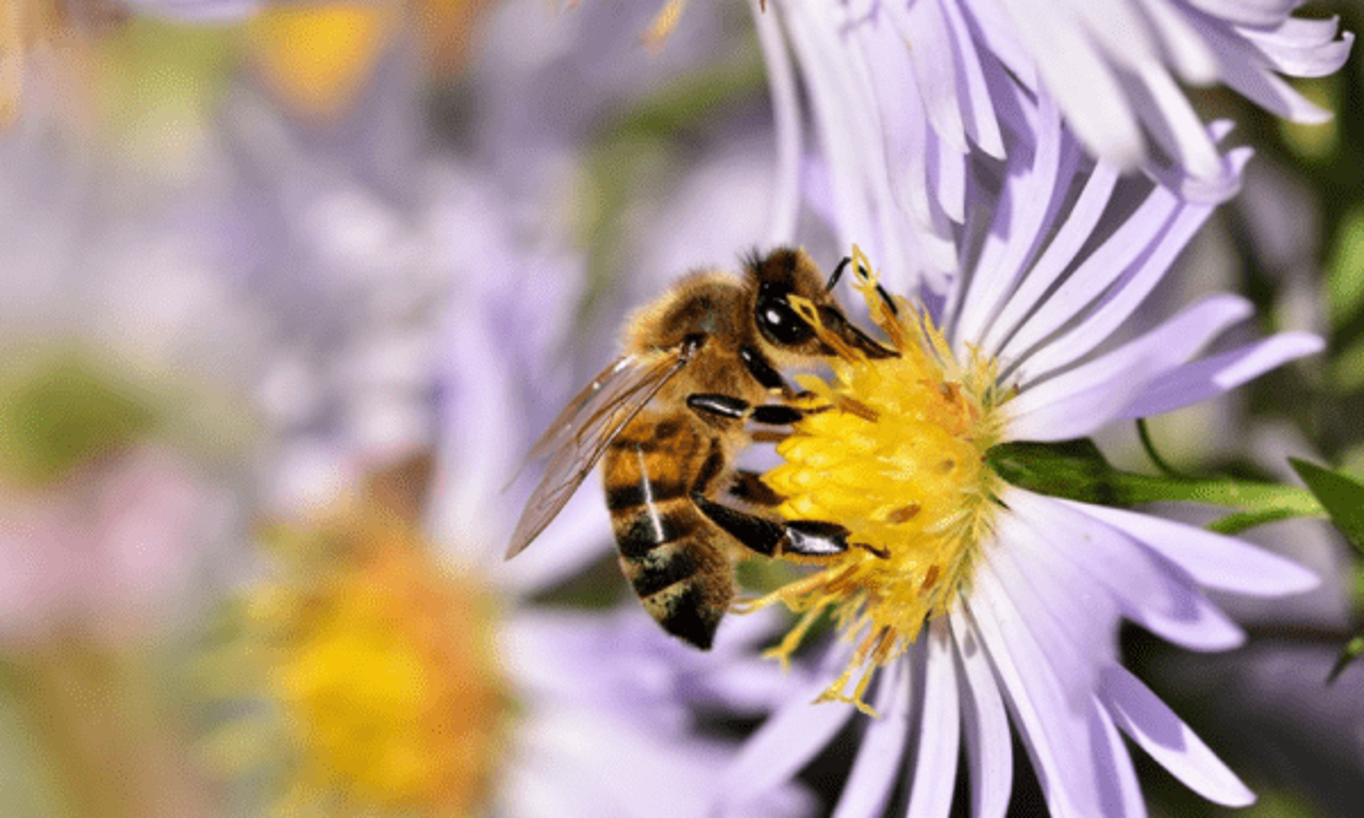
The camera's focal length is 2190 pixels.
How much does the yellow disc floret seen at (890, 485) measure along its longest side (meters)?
0.012 meters.
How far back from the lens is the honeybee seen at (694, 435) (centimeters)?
7.0 centimeters.
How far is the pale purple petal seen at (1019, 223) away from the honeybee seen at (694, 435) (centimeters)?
1.2 centimeters.
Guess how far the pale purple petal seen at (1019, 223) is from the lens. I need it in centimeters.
6.6 centimeters.
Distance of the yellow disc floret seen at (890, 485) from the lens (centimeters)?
6.8 centimeters.
